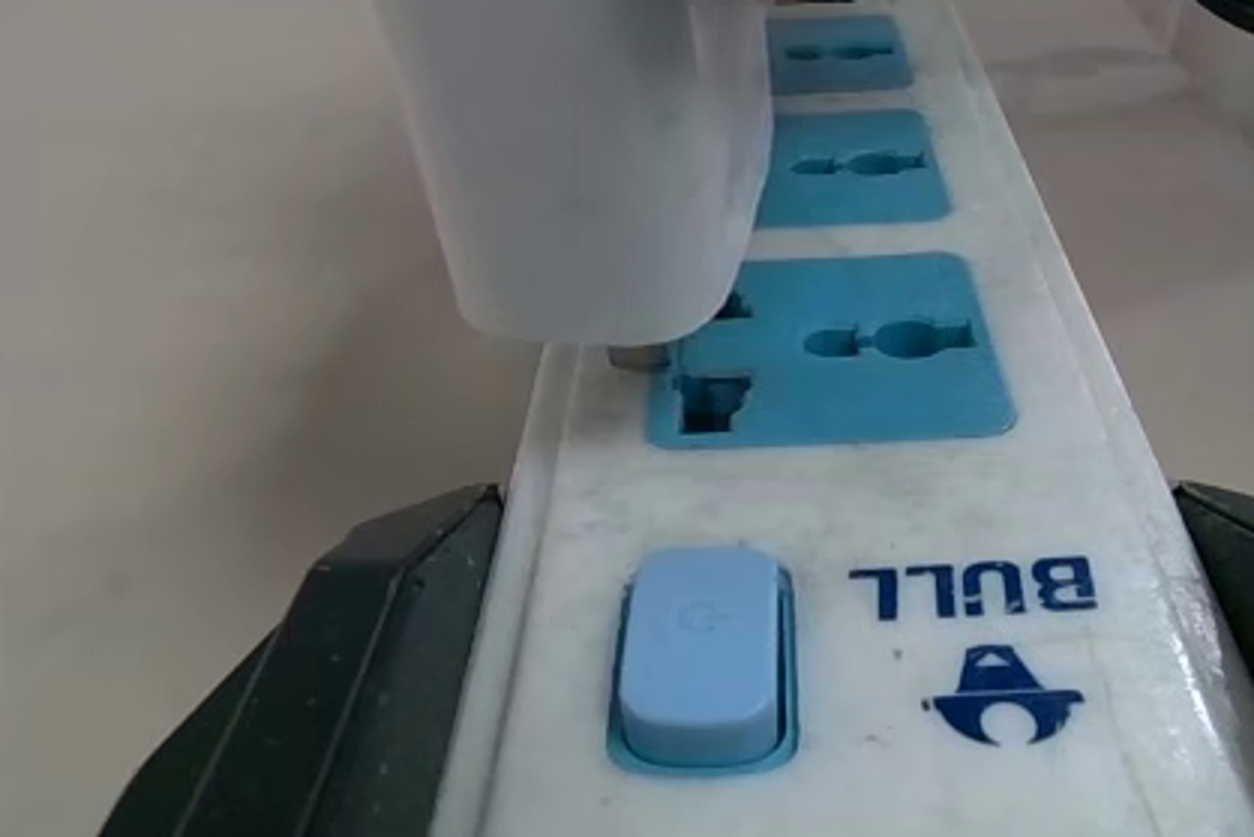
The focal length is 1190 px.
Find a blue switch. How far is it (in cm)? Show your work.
Position in the image: (703, 685)
Endpoints: (619, 660), (790, 660)
Span in the image = 790 − 619 = 171 px
Real span ≈ 1.1 cm
Distance from the camera = focal length × real span / span in the image = 1190 × 1.1 / 171 = 7.7 cm
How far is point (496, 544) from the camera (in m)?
0.097
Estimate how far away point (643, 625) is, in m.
0.082
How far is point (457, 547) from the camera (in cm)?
9.0
